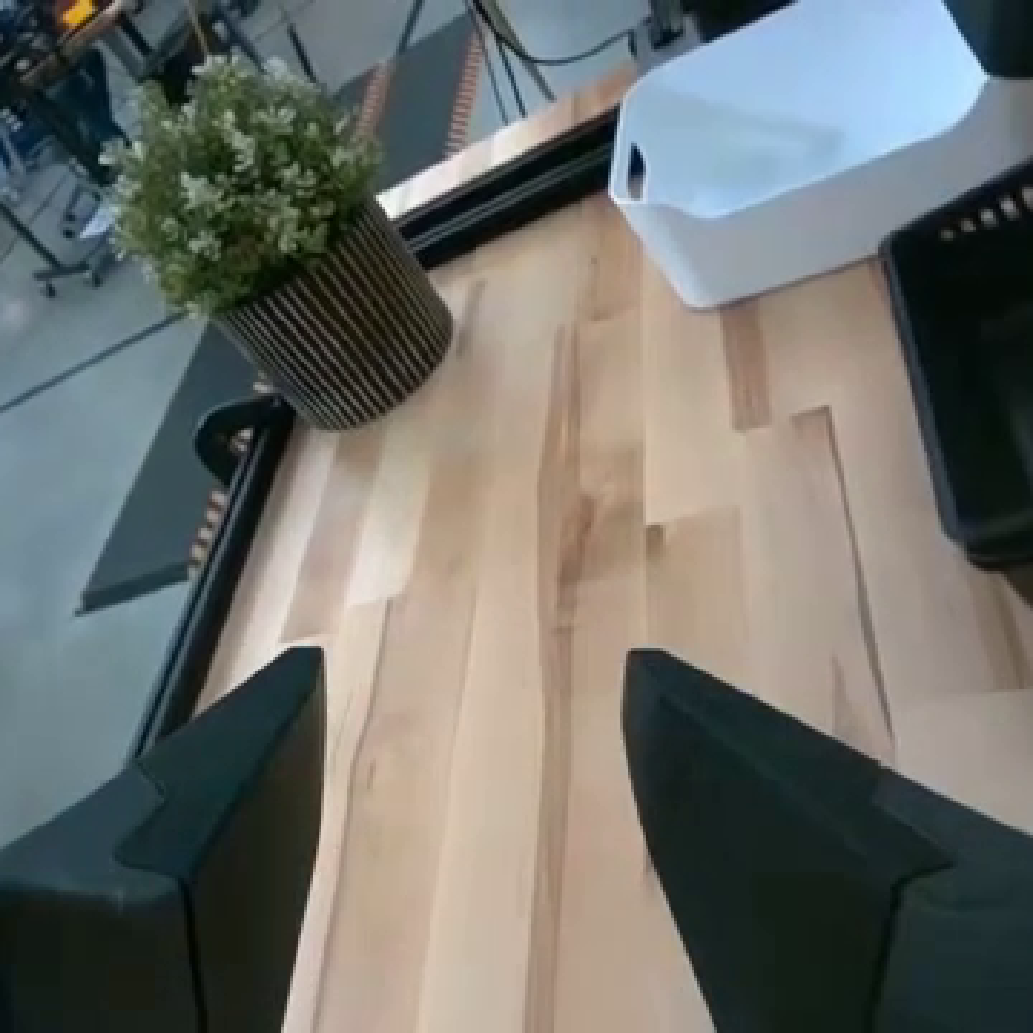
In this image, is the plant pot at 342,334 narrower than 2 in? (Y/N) N
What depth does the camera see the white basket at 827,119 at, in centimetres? 53.2 cm
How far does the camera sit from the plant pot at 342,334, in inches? 23.5 in
